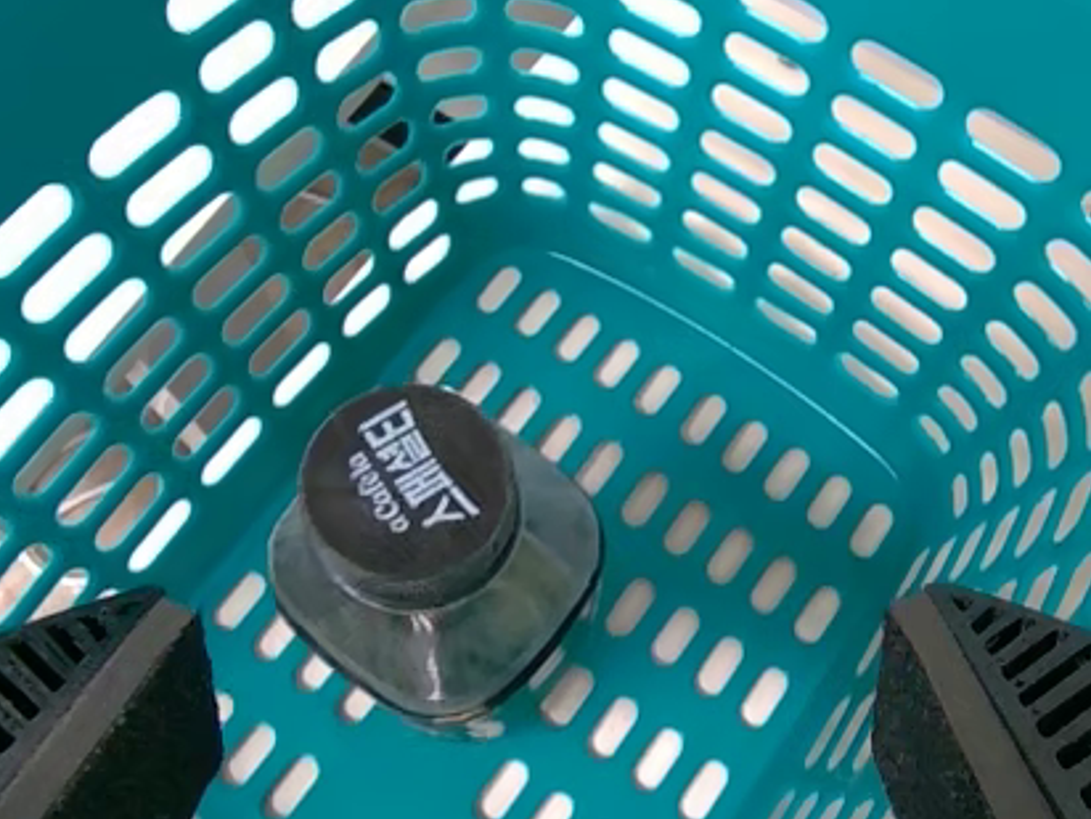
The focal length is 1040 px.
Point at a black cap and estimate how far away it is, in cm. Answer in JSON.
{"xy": [411, 502], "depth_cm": 18.6}
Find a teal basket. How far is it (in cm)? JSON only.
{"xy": [875, 247], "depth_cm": 30.6}
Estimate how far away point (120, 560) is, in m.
0.308
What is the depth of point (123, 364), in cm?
27.2
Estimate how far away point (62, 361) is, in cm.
25.3
